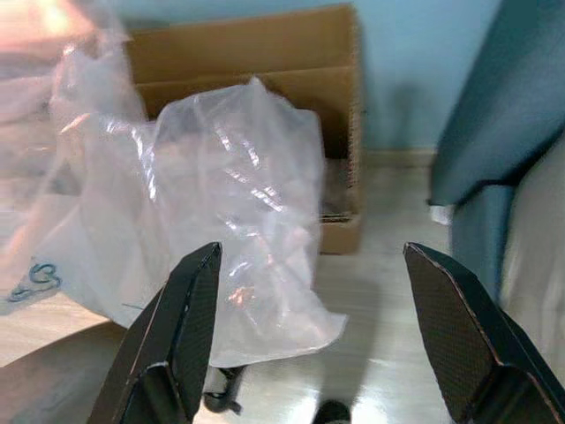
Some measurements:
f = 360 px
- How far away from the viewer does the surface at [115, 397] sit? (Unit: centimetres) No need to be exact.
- 6 centimetres.
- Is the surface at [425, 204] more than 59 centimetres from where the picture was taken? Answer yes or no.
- Yes.
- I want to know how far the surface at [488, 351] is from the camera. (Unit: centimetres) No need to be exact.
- 7 centimetres.
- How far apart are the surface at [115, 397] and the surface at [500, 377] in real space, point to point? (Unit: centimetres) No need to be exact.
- 7 centimetres.
